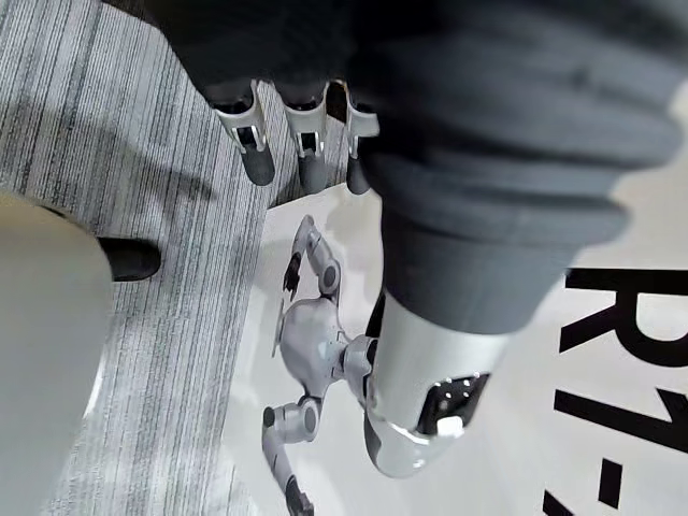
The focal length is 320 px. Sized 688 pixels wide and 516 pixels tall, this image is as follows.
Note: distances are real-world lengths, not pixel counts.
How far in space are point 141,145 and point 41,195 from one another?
0.158m

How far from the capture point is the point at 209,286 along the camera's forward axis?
57.4 centimetres

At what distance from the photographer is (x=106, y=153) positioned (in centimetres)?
51.3

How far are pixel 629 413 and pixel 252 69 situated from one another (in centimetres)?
20.5

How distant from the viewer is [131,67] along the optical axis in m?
0.539

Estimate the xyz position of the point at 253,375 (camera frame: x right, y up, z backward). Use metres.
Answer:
(-0.165, -0.180, -0.533)

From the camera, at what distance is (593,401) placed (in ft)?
0.534

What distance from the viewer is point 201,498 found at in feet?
1.851

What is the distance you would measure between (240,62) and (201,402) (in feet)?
2.009

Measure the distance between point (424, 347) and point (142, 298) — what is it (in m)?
0.559

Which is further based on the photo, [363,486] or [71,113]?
[71,113]

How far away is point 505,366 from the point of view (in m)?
0.201

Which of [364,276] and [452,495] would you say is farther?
[364,276]

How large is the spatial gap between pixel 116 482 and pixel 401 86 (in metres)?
0.682

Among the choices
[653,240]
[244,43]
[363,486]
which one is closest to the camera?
[244,43]

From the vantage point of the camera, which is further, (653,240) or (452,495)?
(452,495)

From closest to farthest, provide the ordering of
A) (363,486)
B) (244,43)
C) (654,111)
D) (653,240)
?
(654,111) < (244,43) < (653,240) < (363,486)

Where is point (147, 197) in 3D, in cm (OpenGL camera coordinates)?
(-33.8, 11.3, -53.5)

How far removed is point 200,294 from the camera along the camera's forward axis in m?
0.565

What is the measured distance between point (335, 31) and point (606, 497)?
21.6 centimetres

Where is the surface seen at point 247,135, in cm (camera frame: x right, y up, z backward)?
(-4.7, 5.7, -14.3)

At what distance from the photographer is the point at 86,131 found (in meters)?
0.502

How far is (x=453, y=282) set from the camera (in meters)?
0.064
